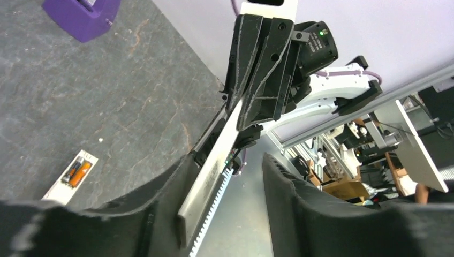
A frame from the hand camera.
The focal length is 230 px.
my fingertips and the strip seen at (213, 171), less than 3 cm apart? Yes.
